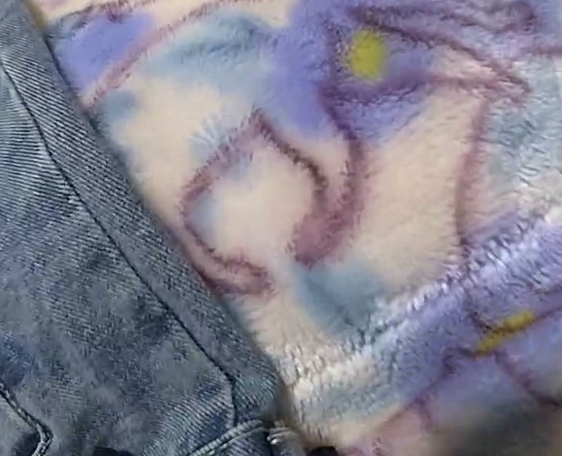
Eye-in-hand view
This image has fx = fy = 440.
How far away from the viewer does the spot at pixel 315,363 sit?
Approximately 78 millimeters
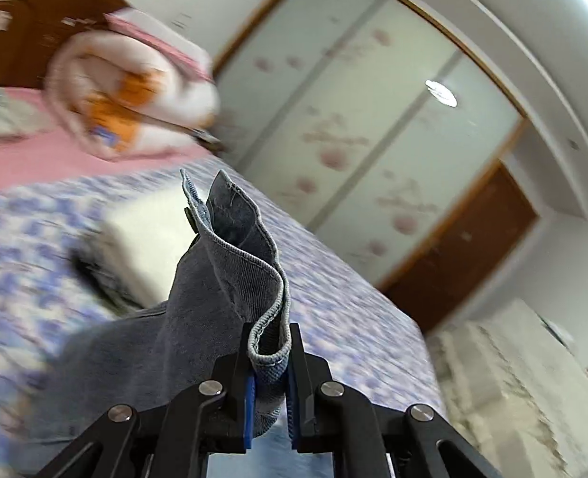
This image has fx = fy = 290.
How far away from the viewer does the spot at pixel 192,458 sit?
Approximately 45 millimeters
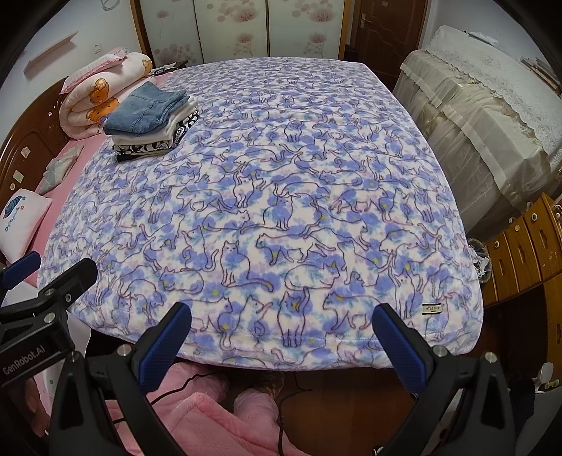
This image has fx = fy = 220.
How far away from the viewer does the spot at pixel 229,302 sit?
Approximately 425 millimeters
